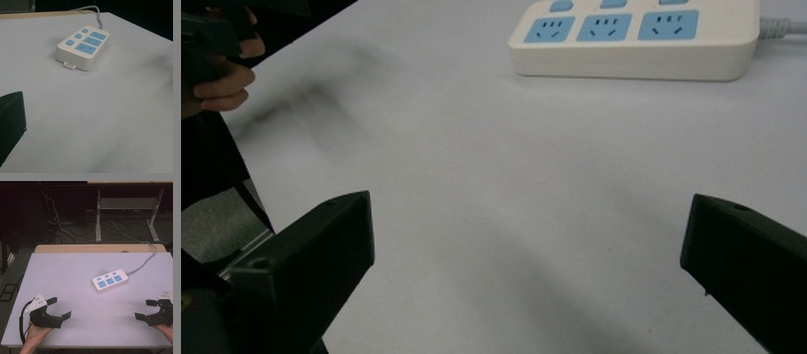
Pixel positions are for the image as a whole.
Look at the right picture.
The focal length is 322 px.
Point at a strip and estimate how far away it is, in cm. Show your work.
Pixel: (634, 40)
Edges: (509, 40), (757, 40)
Size in pixels = 757 − 509 = 248 px
Real size ≈ 16.3 cm
Distance from the camera = focal length × real size ÷ size in pixels = 322 × 16.3 ÷ 248 = 21.2 cm
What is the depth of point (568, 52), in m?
0.238
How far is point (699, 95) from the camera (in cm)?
21.1
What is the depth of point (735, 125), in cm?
19.1
